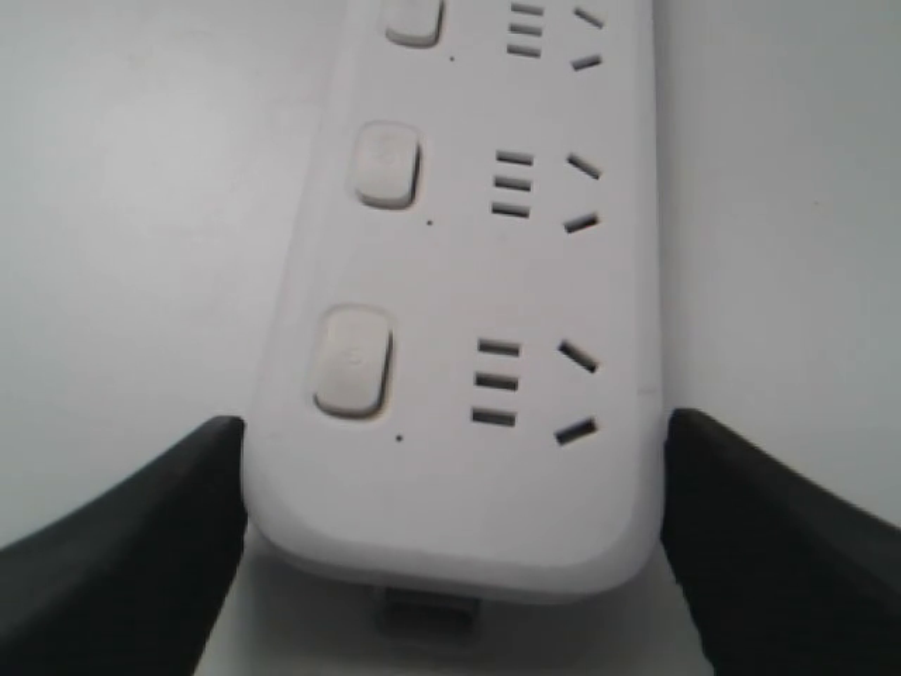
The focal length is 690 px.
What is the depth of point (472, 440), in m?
0.112
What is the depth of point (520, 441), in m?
0.113
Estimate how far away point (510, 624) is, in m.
0.131
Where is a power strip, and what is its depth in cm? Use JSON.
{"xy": [455, 437], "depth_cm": 11.2}
